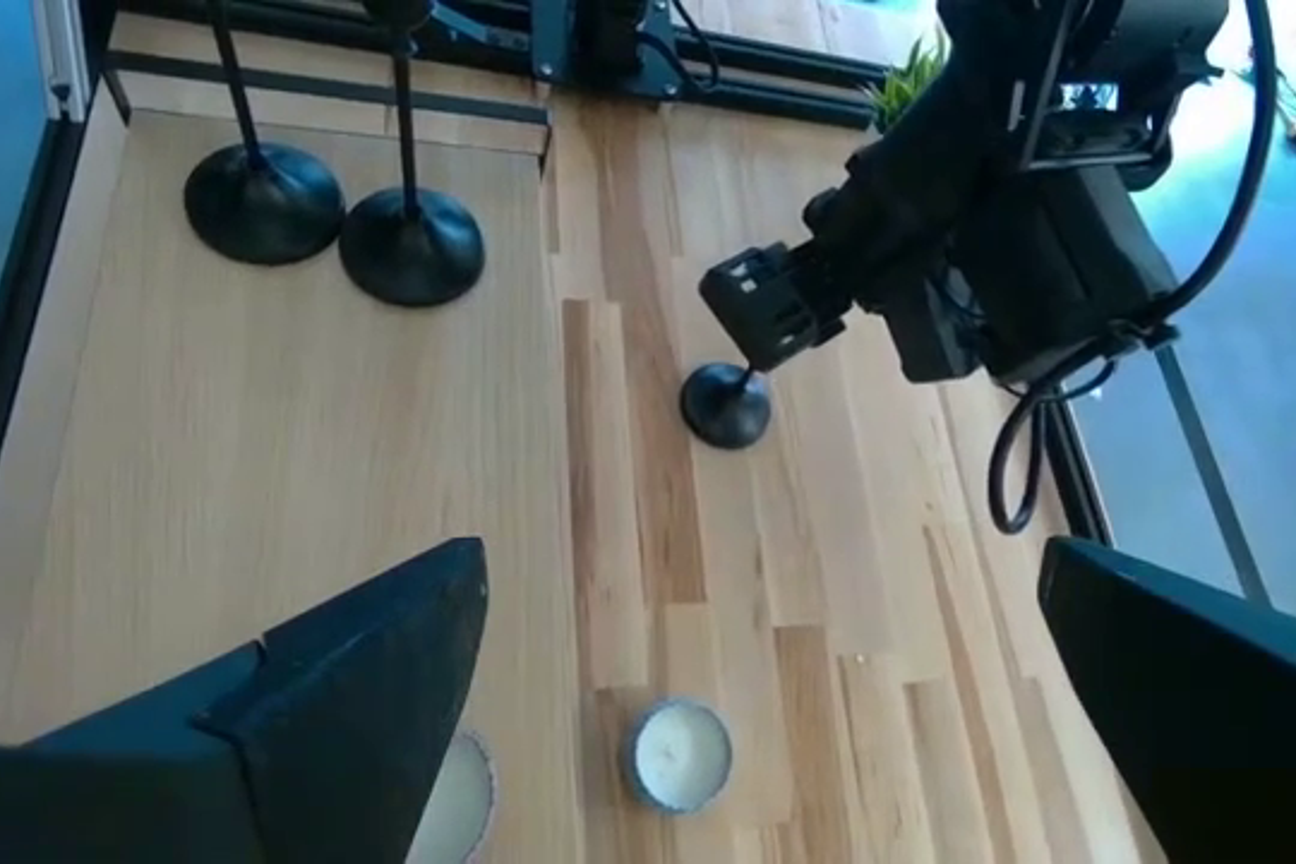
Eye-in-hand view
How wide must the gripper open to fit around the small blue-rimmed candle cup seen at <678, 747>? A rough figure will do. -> 6 centimeters
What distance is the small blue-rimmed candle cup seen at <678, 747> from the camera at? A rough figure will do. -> 45 centimeters
